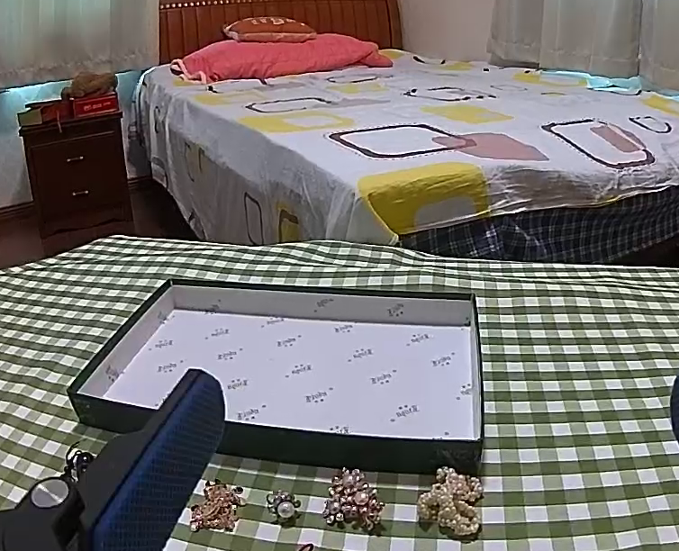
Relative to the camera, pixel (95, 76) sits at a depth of 213.7 centimeters.
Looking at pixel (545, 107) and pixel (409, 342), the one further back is pixel (545, 107).
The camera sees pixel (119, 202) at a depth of 228.9 centimeters.
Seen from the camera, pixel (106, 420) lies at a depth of 41.6 centimeters.
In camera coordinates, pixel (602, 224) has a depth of 102.0 centimeters.
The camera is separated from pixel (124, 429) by 41.8 centimeters.
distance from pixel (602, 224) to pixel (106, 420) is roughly 96.7 centimeters
